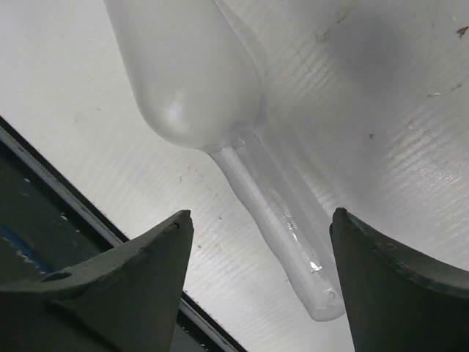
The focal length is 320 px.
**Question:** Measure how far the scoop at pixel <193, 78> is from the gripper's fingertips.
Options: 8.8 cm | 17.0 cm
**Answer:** 8.8 cm

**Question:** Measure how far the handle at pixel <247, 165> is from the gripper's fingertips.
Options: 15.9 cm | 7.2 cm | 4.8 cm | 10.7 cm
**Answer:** 4.8 cm

